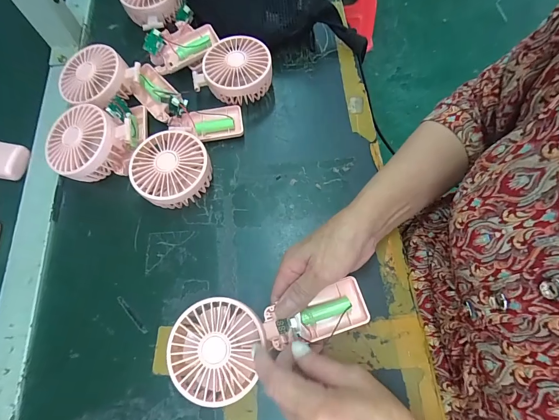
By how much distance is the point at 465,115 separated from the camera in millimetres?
318

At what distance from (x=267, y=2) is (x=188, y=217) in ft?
0.952

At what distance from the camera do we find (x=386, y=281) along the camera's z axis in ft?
1.083

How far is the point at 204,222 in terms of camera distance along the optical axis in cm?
36.6

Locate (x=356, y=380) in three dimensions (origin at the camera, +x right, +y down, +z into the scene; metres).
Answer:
(0.056, 0.124, 0.230)

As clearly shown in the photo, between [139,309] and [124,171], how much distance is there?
16.8 cm

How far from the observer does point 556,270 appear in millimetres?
189

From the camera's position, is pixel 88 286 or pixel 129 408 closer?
pixel 129 408

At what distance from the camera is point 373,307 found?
0.322m

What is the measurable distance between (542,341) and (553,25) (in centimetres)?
21.9

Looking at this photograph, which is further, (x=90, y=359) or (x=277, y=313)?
(x=90, y=359)

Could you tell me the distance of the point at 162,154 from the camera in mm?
349

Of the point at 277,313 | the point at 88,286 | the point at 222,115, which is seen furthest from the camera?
the point at 222,115

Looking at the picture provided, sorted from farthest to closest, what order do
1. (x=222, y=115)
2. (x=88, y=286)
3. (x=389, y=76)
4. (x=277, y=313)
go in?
1. (x=389, y=76)
2. (x=222, y=115)
3. (x=88, y=286)
4. (x=277, y=313)

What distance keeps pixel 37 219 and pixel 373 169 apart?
401 millimetres

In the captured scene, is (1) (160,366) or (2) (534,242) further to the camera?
(1) (160,366)

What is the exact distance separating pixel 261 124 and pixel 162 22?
22.2 centimetres

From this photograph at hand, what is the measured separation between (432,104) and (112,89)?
1.365 m

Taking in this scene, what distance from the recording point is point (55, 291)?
344mm

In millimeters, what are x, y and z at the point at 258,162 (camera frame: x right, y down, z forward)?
(-26, -59, 391)

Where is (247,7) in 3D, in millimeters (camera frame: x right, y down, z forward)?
(-44, -275, 430)

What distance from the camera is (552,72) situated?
0.219 meters

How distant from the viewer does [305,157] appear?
390 millimetres
